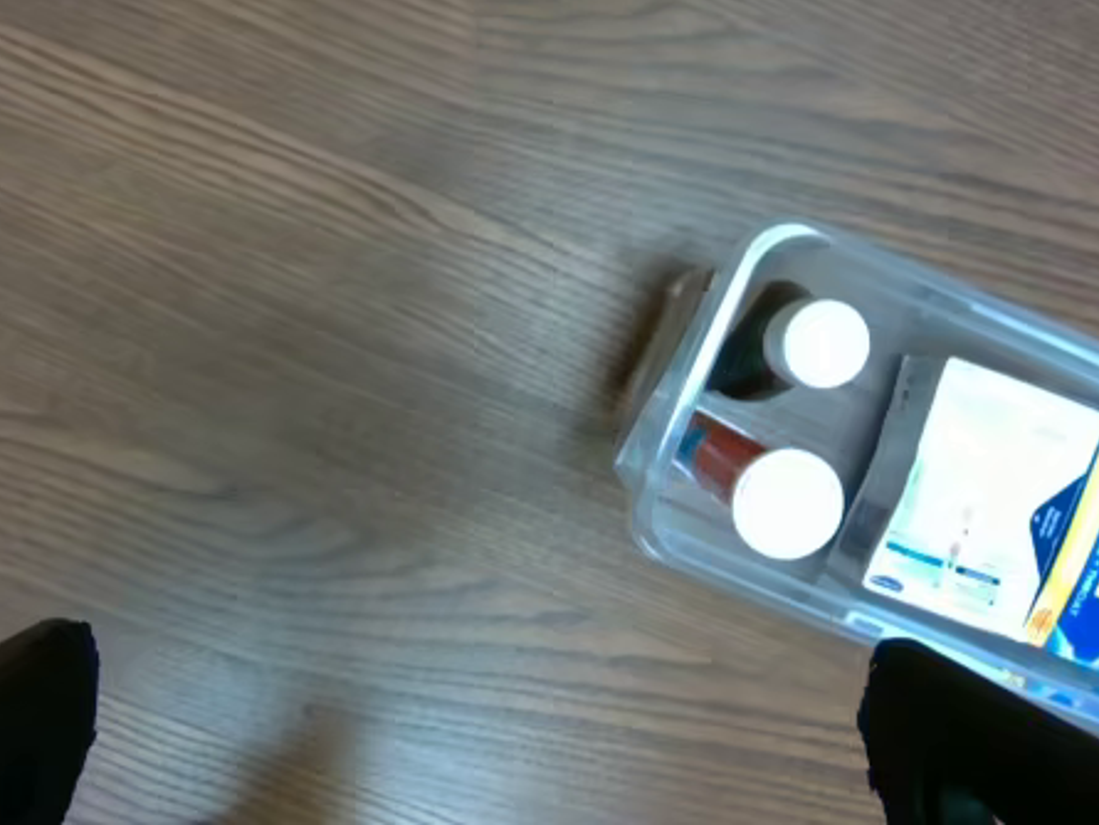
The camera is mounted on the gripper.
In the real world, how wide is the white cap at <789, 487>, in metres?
I'd put it at 0.035 metres.

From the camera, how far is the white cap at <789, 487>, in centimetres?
It's 24.6 centimetres away.

